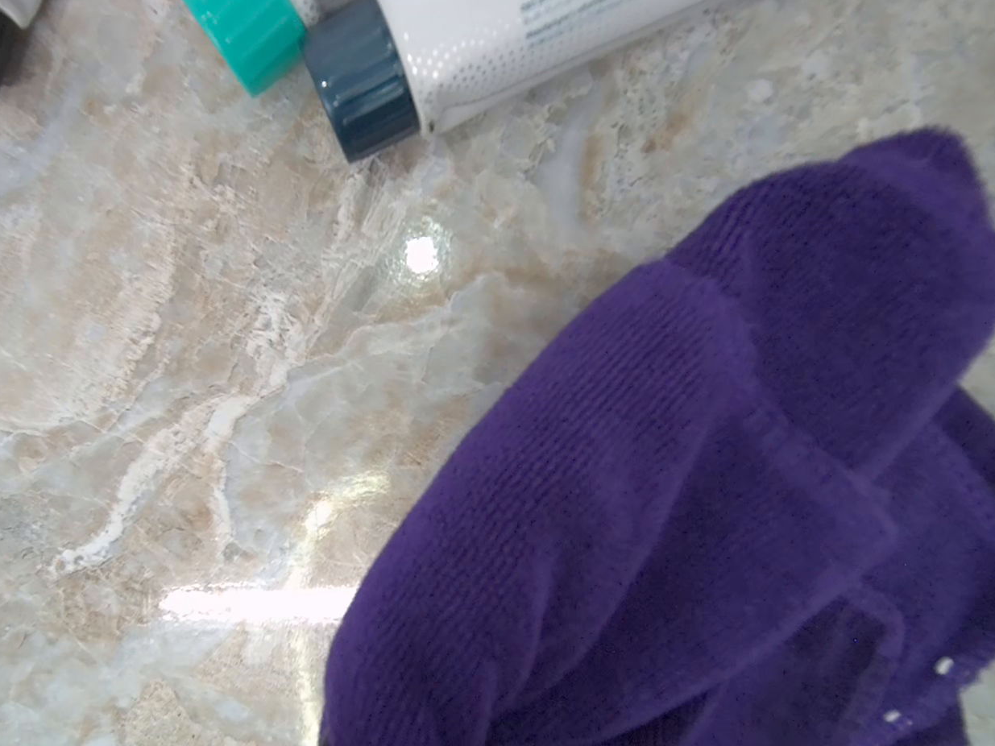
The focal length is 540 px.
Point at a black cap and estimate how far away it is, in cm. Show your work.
Pixel: (346, 52)
Opposite edges: (319, 95), (401, 60)
Size in the image = sqrt((401 - 319)^2 + (95 - 60)^2) = 89 px
Real size: about 1.9 cm
Distance = focal length * real size / size in the image = 540 * 1.9 / 89 = 11.5 cm
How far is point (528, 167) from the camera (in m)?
0.143
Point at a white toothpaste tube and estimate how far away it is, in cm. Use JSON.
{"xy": [470, 22], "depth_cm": 11.5}
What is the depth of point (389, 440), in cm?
16.2
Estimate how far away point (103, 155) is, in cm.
15.6
